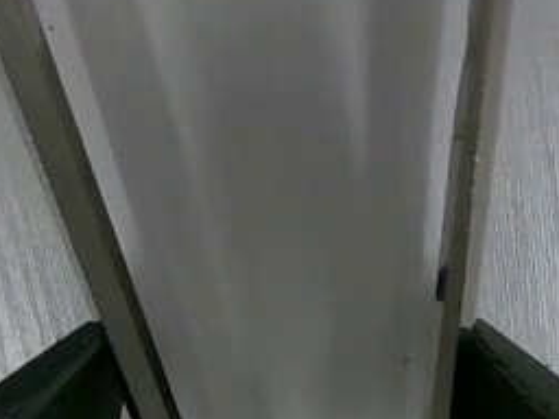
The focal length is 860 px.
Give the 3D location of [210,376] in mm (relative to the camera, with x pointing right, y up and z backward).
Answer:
(-12, -30, -150)

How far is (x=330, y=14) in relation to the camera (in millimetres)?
138

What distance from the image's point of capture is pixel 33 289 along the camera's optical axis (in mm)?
148

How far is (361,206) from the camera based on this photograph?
14.4 centimetres

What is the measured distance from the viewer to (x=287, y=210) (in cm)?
14.4

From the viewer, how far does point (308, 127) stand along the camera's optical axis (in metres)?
0.14

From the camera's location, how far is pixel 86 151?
0.468ft

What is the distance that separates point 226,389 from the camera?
15.1 centimetres

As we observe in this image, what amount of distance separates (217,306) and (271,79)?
0.131 feet

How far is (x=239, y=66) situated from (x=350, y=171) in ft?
0.08

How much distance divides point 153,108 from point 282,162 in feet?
0.08

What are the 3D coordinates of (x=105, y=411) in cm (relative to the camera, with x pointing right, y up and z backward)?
(-2.8, -3.3, -13.8)

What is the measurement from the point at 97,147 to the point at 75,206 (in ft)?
0.04

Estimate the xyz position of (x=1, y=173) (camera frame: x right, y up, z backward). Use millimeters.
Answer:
(-47, 6, -144)

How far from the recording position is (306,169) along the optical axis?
143 millimetres

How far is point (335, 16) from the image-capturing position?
138mm

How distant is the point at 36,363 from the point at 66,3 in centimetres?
5.8

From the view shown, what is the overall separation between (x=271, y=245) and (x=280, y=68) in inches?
1.17
